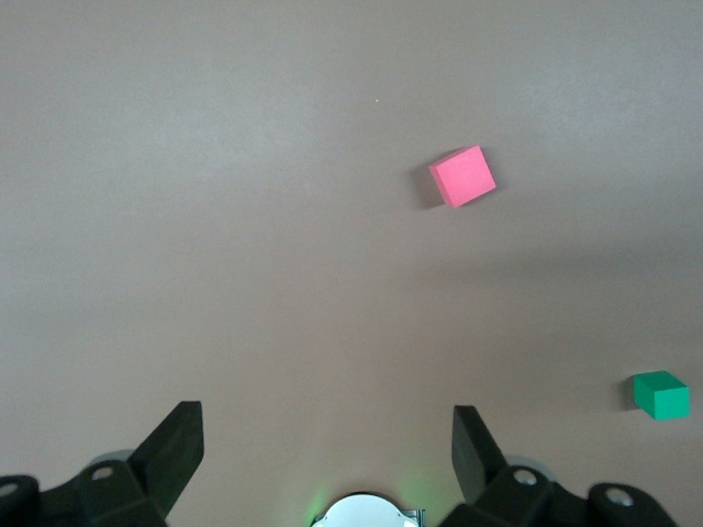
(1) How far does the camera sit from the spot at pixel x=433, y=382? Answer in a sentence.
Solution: The range from the camera to the spot at pixel x=433, y=382 is 0.671 m.
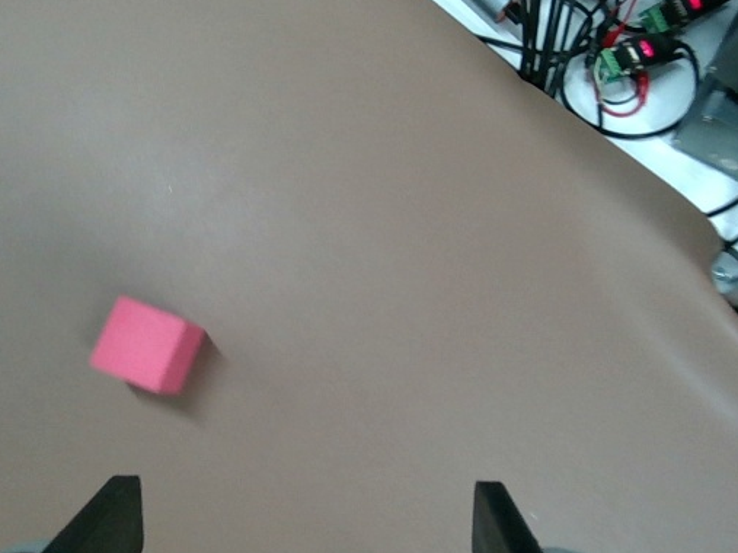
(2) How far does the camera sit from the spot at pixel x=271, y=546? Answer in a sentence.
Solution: The range from the camera to the spot at pixel x=271, y=546 is 0.453 m.
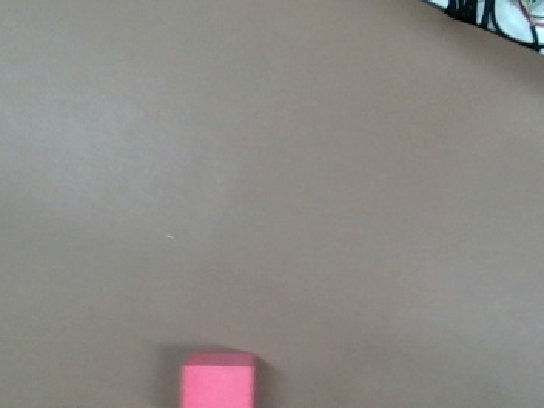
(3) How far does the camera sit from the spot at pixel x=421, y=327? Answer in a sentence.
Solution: The range from the camera to the spot at pixel x=421, y=327 is 0.568 m.
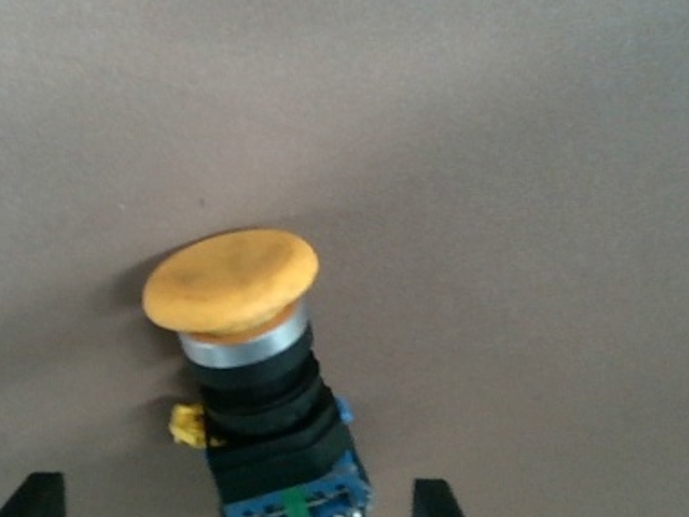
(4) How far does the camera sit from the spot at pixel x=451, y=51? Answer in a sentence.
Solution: The range from the camera to the spot at pixel x=451, y=51 is 0.162 m.
